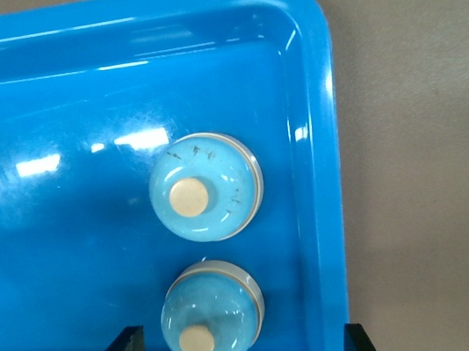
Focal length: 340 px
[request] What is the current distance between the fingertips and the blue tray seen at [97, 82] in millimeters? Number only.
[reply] 169
